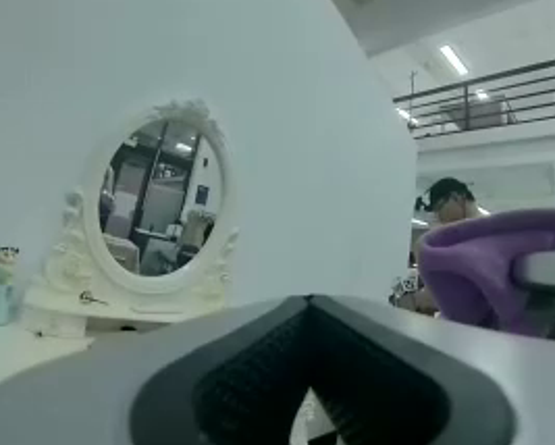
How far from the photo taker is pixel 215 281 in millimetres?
1239

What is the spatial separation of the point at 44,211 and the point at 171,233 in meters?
0.451

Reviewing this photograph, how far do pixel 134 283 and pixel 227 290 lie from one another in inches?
14.27

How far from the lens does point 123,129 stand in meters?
0.982

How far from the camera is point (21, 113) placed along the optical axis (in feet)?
2.568

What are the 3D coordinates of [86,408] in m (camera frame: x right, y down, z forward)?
(-0.040, 0.041, 0.060)

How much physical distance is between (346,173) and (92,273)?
51.14 inches

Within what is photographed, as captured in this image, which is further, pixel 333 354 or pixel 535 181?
pixel 535 181

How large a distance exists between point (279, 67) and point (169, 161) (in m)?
0.691

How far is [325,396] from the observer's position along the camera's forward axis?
108 mm

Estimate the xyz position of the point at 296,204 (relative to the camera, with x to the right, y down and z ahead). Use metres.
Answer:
(0.087, -0.081, 1.476)

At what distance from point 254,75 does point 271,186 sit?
1.638ft

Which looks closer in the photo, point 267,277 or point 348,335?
point 348,335

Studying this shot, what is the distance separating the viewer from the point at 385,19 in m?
4.512

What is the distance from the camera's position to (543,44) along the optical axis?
141.90 inches

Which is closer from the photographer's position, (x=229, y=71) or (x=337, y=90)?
(x=229, y=71)

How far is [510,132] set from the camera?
3097mm

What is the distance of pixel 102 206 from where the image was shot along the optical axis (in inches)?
39.69

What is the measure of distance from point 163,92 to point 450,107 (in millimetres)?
4097

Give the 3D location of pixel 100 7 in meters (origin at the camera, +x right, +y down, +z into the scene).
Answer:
(-0.641, -0.717, 0.862)

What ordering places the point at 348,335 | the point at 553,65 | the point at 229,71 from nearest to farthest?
the point at 348,335 → the point at 229,71 → the point at 553,65

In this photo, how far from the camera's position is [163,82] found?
1042 mm

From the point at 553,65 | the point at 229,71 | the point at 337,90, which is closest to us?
the point at 229,71
